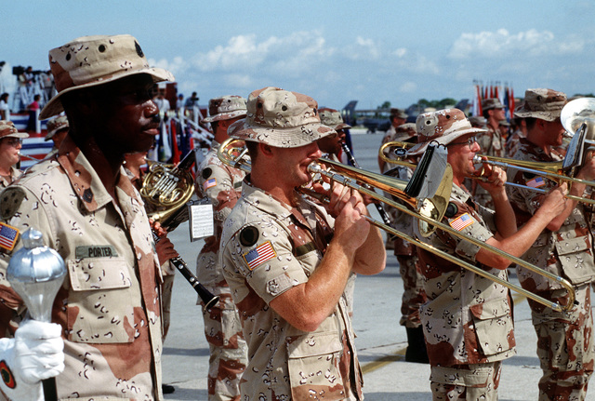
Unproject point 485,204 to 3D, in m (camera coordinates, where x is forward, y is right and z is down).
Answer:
(11.26, 2.91, 0.06)

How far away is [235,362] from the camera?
5367 millimetres

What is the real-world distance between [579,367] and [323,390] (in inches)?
108

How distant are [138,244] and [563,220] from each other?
334cm

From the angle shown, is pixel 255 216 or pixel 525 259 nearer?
pixel 255 216

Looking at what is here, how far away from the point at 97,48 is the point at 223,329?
3300 millimetres

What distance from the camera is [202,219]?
15.5 ft

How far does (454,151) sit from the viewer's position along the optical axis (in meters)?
4.24

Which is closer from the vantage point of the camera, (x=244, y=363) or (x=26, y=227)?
(x=26, y=227)

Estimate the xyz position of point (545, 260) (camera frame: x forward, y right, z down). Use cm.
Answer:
(517, 176, 43)

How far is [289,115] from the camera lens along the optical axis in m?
3.04

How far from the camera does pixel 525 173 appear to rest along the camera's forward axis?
5.24 m

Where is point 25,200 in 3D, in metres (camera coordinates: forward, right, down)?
(2.30, -0.86, 0.00)

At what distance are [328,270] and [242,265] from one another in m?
0.35

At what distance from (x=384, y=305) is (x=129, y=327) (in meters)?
6.47

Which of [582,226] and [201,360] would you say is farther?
[201,360]

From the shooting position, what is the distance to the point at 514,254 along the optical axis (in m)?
3.95

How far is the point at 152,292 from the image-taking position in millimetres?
2561

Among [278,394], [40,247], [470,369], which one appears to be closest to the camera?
[40,247]

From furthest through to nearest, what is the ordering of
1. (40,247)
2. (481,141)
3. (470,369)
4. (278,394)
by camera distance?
(481,141) → (470,369) → (278,394) → (40,247)

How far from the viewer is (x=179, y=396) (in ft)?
19.1

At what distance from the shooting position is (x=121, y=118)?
249cm

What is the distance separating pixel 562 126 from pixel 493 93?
20961 millimetres
